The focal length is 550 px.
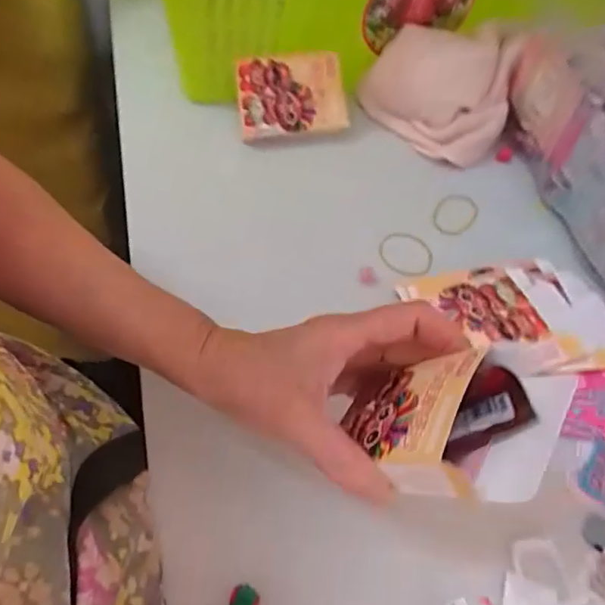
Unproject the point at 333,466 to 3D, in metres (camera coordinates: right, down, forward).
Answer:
(0.014, 0.079, 0.258)

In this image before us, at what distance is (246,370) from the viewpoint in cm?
28.0

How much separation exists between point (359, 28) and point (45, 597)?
49.2 cm

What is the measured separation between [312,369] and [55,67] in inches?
21.65

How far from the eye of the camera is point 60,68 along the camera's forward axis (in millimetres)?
635

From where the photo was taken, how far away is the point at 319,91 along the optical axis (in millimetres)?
508

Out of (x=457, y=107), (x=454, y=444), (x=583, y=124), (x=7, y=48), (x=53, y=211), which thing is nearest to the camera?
(x=454, y=444)

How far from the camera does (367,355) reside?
28.9 cm

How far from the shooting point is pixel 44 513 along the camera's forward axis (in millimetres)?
227

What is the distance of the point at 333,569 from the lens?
34.9 centimetres

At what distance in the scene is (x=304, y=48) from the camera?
0.523 m

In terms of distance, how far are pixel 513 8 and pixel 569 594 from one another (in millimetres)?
466

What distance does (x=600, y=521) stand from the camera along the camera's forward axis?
1.122 ft

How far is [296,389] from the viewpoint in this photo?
27.1 cm

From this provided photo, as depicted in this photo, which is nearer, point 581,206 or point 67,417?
point 67,417

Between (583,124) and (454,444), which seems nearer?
(454,444)

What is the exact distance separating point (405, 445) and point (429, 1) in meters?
0.412

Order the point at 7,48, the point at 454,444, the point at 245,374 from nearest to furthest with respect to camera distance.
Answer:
the point at 454,444 < the point at 245,374 < the point at 7,48

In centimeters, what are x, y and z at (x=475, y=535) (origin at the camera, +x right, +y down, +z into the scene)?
(10.3, 14.2, 33.0)

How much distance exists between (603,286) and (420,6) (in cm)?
27.9

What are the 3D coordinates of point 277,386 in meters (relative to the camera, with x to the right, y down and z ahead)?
(-0.013, 0.043, 0.273)

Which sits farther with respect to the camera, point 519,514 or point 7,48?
point 7,48

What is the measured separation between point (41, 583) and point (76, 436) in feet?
0.298
